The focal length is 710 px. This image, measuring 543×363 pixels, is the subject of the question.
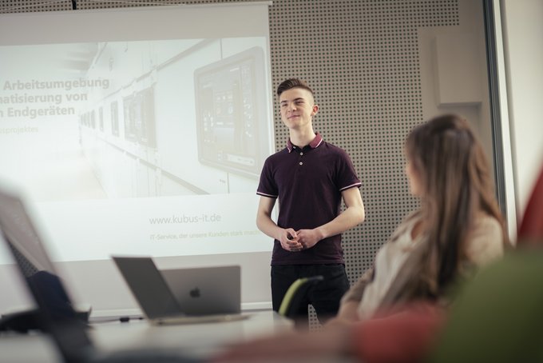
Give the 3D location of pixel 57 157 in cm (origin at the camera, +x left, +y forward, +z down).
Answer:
(152, 505, -17)

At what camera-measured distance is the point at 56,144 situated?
506cm

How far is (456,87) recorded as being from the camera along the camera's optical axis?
17.1 ft

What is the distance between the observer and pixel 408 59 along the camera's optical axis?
5.24 m

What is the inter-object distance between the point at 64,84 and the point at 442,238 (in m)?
4.07

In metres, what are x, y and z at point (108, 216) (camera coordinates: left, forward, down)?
(1.15, 4.98, 0.24)

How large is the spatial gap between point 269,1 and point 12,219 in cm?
401

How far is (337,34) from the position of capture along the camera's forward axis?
5.23 m

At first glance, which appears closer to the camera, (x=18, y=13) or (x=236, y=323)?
(x=236, y=323)

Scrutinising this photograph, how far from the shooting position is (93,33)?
5.11 meters

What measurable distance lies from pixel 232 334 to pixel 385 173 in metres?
3.60

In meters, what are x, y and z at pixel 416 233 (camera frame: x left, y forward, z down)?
(-0.38, 1.87, 0.14)

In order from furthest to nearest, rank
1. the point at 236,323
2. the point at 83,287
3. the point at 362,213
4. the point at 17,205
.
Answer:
1. the point at 83,287
2. the point at 362,213
3. the point at 236,323
4. the point at 17,205

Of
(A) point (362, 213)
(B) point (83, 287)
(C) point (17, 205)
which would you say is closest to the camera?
(C) point (17, 205)

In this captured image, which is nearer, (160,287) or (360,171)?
(160,287)

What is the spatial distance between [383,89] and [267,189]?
1.59m

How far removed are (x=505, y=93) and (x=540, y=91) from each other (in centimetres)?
24

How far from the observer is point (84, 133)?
200 inches

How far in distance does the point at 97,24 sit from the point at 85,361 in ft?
13.9

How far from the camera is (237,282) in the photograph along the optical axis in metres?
2.51

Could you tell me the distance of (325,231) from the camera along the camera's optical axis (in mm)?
3785

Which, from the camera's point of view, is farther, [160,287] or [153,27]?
[153,27]

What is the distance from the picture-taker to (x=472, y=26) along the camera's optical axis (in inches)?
209
